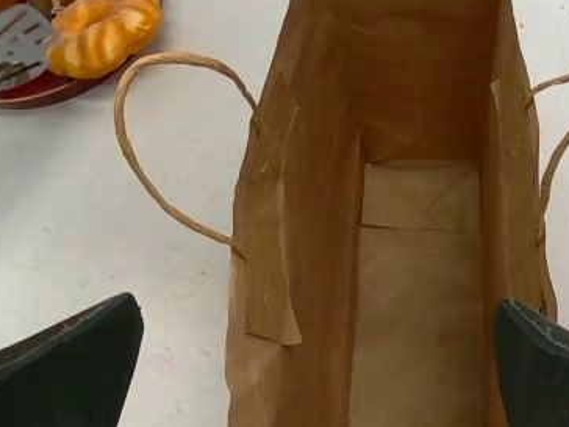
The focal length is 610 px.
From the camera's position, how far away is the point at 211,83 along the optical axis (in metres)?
0.68

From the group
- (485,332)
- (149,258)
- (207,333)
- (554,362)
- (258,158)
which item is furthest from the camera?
(149,258)

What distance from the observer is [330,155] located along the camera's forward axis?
46.2 centimetres

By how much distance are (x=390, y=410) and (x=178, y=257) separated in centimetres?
24.6

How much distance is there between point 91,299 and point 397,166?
31.9 centimetres

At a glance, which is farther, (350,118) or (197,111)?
(197,111)

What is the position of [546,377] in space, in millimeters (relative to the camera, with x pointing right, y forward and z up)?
(48, 108, -30)

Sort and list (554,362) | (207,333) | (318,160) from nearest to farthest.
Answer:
1. (554,362)
2. (318,160)
3. (207,333)

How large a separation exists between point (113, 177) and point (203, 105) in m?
0.12

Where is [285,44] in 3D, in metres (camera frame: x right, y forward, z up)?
(0.001, 0.361, 0.097)

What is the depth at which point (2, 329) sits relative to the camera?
601 mm

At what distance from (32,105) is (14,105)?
0.02 meters

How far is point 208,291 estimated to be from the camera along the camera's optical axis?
1.886 feet

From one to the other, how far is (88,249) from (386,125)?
0.32 m

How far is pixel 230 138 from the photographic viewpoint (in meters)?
0.65

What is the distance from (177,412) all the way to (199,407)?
0.064ft

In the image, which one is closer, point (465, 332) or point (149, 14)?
point (465, 332)

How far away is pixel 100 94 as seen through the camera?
27.82 inches

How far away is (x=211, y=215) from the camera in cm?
61.0

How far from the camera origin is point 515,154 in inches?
12.16

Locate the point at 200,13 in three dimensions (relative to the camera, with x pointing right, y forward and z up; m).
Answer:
(-0.096, 0.734, 0.232)

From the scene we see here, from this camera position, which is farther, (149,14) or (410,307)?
(149,14)

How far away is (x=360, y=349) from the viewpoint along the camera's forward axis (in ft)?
1.71
